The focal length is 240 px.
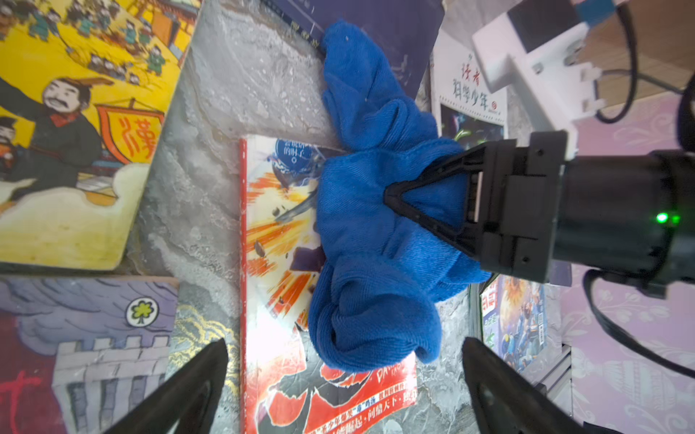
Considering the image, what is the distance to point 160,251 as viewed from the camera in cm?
13.3

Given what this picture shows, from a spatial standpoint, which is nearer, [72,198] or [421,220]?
[72,198]

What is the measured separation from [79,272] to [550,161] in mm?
223

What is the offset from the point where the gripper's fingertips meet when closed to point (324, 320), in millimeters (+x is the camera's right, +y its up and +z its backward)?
(-13, -14, -61)

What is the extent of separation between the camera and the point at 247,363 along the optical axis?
0.15m

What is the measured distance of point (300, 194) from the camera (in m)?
0.17

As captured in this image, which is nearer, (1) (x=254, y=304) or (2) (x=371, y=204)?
(1) (x=254, y=304)

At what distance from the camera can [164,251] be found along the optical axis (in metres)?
0.13

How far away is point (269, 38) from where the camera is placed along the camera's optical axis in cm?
17.3

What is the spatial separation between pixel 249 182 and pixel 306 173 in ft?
0.13

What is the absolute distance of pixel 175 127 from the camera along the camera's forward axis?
138mm

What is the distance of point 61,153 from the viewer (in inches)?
4.11

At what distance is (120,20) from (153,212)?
90mm

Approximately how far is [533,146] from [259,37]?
18.0cm

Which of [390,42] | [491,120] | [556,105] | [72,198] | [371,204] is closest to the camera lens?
[72,198]

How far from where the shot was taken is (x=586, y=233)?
119mm

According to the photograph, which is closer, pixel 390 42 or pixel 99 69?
pixel 99 69

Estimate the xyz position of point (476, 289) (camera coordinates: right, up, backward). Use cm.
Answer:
(16.9, -9.1, -31.1)

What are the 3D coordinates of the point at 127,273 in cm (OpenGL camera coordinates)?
(-11.1, -2.9, -12.5)

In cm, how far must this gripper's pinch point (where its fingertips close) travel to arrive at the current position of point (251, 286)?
7.7

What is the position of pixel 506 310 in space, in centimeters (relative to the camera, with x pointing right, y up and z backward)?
(24.2, -13.6, -36.5)

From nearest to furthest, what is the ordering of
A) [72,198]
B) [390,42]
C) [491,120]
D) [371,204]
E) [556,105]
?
[72,198]
[556,105]
[371,204]
[390,42]
[491,120]

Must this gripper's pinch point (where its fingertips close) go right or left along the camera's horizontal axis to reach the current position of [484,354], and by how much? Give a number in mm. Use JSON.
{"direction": "right", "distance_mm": 47}

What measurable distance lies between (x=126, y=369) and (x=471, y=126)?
0.39 meters

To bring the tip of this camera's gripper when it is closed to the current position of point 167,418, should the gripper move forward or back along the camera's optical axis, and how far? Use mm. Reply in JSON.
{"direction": "back", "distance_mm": 30}

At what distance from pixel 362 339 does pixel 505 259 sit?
3.49 inches

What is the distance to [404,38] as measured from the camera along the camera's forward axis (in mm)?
237
